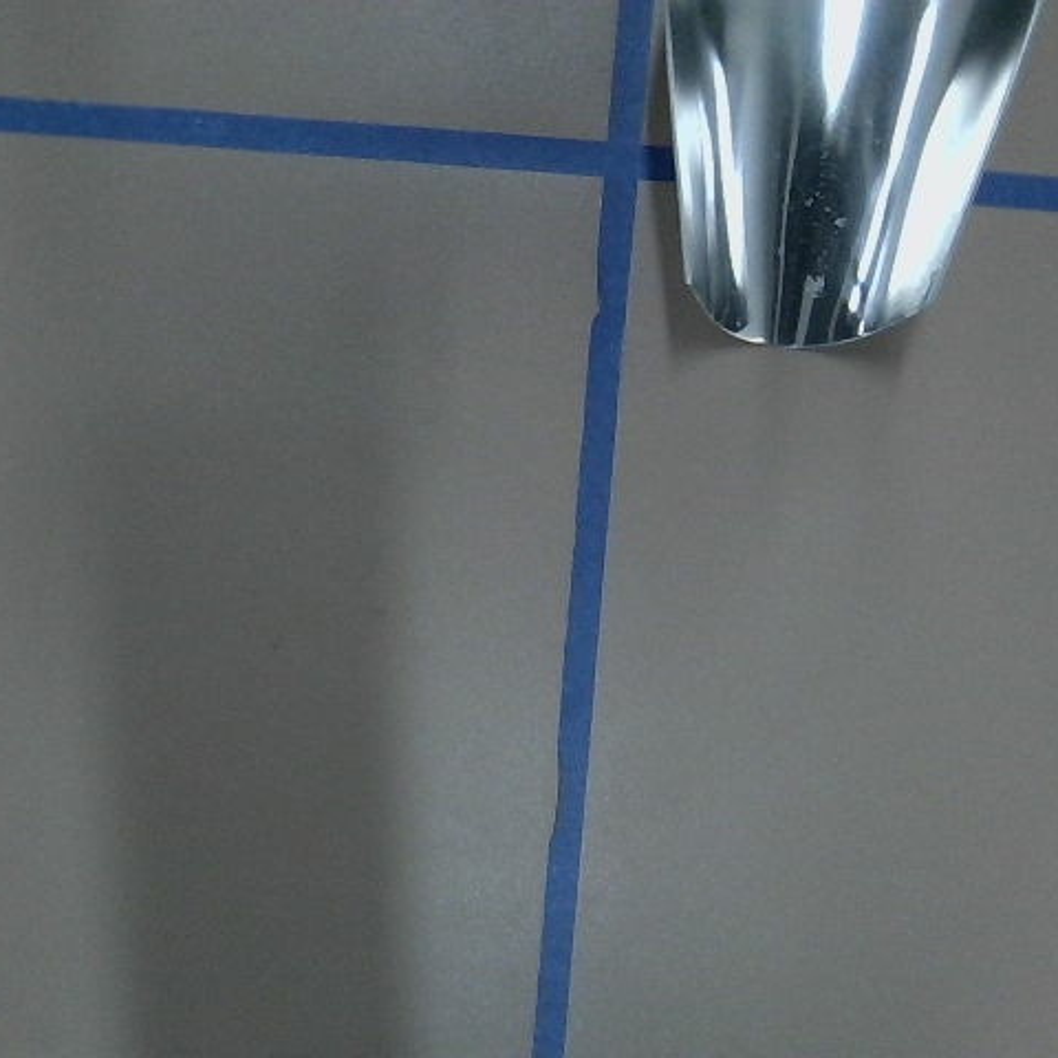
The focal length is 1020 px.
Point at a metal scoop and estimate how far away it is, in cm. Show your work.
Pixel: (834, 120)
Edges: (677, 173), (979, 173)
Size in the image = 979 - 677 = 302 px
Actual size ≈ 7.9 cm
Depth = focal length * actual size / size in the image = 1020 * 7.9 / 302 = 26.7 cm
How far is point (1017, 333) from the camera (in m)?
0.302
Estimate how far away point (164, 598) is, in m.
0.308
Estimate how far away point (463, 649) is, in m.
0.311
